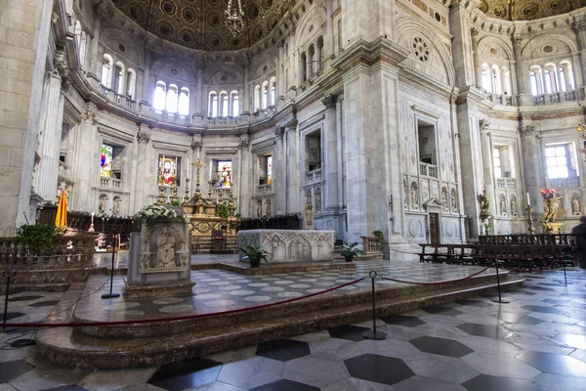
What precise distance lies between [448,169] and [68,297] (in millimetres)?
18599

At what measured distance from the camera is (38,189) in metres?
11.8

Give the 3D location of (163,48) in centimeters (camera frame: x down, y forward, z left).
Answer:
(-1153, 2362, 1016)

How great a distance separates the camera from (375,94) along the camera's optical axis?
14.5 metres

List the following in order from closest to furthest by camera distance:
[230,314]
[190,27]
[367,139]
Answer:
[230,314]
[367,139]
[190,27]

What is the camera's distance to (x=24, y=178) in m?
7.64

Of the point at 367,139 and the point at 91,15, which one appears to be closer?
the point at 367,139

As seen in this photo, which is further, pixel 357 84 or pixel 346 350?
pixel 357 84

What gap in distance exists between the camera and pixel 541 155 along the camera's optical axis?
71.1 ft

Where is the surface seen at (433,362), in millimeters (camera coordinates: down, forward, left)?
(1522, 2752, -1281)

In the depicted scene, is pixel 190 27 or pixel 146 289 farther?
pixel 190 27

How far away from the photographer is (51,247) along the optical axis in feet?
22.0

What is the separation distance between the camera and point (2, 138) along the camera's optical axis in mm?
7344

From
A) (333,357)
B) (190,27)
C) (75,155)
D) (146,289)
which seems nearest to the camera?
(333,357)

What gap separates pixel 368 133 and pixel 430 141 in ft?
19.1

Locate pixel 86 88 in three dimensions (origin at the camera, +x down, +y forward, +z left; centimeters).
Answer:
(-604, 1702, 1167)

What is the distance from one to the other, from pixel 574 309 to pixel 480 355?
3.18m

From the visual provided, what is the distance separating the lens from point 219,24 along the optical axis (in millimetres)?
24828

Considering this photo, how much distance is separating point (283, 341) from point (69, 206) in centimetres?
1751

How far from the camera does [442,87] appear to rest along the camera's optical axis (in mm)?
18016

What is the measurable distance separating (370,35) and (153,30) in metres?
17.3

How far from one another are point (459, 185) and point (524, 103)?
402 inches

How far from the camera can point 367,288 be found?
506 centimetres
